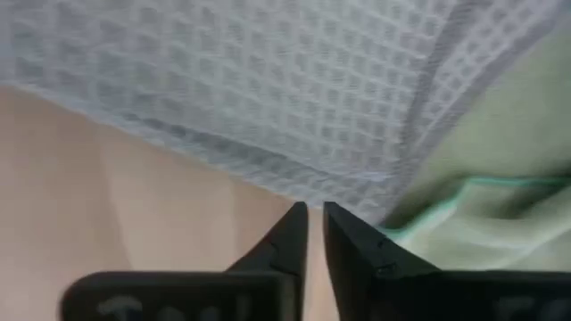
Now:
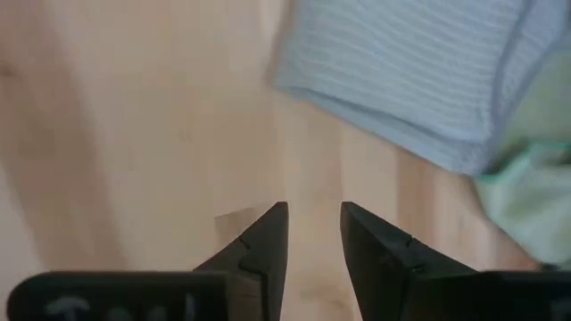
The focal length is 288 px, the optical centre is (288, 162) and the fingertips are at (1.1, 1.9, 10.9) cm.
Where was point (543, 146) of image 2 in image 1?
[480, 185]
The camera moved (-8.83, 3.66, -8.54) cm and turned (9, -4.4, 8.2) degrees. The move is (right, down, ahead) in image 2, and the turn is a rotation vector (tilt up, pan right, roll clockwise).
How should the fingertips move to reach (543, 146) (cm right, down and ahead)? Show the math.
Match in image 1: (480, 185)
Lens distortion: small
With the camera's turn undone = (480, 185) rotated by (-9, 4.4, -8.2) degrees = (522, 202)
Disparity in y = 202 - 146 = 56 px
Pixels from centre = 202 - 162 = 40 px
Depth = (focal length * move down - pixels from centre * move ahead) / disparity = (288 * 3.66 - 40 * (-8.54)) / 56 = (1054.08 - (-341.6)) / 56 = 1395.68 / 56 = 24.9 cm
Right of the camera ~ 22.4 cm
Down from the camera ~ -1.4 cm
From the fingertips = (right, down, depth) - fingertips = (22.4, -1.4, 24.9) - (1.1, 1.9, 10.9) = (21.3, -3.3, 14.0) cm
Is that point where the fingertips would close? no
